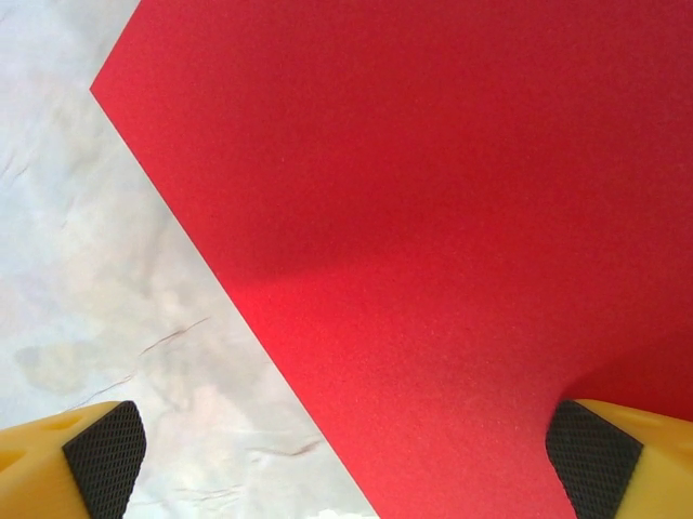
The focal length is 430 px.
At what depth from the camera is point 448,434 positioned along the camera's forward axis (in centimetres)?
10.2

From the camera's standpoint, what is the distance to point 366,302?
0.101 m

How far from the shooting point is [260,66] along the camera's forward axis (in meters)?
0.095

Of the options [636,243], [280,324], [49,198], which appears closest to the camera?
[636,243]

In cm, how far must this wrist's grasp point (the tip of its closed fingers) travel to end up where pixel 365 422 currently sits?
2.2

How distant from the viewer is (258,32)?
0.304ft

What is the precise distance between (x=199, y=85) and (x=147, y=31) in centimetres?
2.0

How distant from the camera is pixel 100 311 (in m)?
0.154

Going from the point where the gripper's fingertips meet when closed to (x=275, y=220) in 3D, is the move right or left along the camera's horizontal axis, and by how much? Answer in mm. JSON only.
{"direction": "left", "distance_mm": 18}

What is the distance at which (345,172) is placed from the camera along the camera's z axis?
0.094 m

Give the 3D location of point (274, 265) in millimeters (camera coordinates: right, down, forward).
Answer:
(-17, 1, 110)

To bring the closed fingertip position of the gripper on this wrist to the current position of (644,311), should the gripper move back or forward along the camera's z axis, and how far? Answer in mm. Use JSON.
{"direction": "back", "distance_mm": 17}

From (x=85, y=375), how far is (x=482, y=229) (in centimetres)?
16.8

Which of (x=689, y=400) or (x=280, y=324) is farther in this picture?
(x=280, y=324)

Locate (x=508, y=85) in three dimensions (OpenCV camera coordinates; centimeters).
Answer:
(3.0, -3.1, 7.5)

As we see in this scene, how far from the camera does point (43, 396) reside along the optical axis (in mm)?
194

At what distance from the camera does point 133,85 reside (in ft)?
0.371

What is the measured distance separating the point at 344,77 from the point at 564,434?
0.086m

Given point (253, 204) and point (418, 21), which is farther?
point (253, 204)

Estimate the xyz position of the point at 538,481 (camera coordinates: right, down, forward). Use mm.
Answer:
(44, 50, 95)

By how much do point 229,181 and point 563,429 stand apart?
0.095 metres

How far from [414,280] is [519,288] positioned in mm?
22

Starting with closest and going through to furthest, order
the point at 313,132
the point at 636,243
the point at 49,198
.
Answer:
1. the point at 636,243
2. the point at 313,132
3. the point at 49,198

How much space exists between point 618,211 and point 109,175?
0.436ft

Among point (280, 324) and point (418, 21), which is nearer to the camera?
point (418, 21)

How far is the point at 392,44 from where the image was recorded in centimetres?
8.2

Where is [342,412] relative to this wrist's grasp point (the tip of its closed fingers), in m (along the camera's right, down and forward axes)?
(-0.001, 0.006, 0.022)
